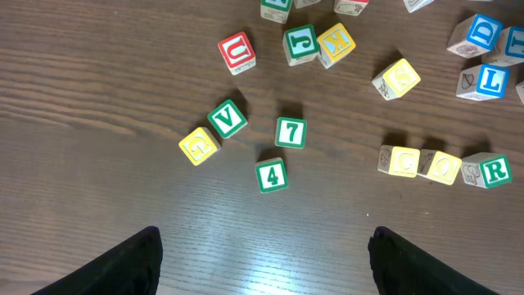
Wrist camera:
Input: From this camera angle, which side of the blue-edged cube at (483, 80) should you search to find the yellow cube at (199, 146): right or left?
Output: left
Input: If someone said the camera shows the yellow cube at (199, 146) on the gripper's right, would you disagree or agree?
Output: disagree
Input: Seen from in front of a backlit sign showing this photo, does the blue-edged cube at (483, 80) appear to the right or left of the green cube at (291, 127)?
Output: right
